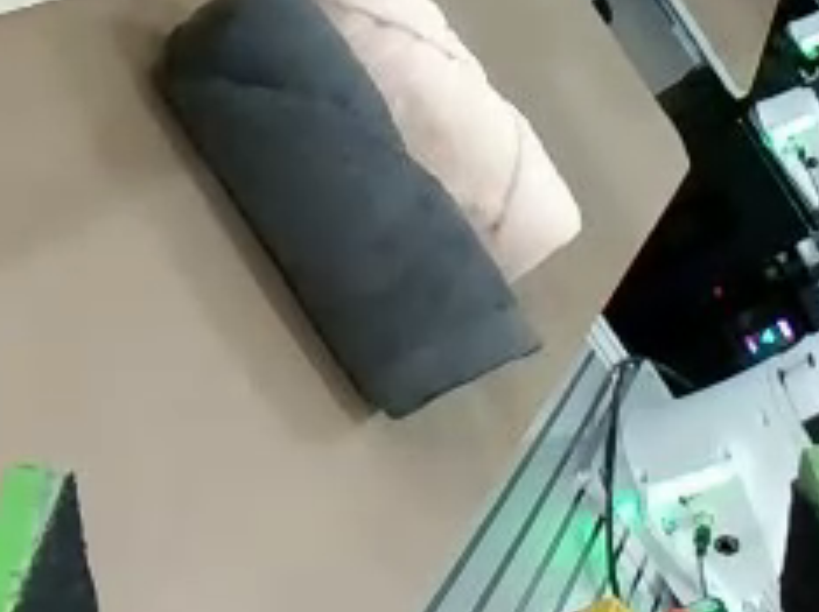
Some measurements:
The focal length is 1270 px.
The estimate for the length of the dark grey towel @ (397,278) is 20.2 centimetres.
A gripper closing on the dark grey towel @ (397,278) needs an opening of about 7.5 centimetres.
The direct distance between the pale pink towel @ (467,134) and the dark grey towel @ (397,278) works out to 15.7 centimetres.
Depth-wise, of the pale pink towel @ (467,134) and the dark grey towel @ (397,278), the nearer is the dark grey towel.
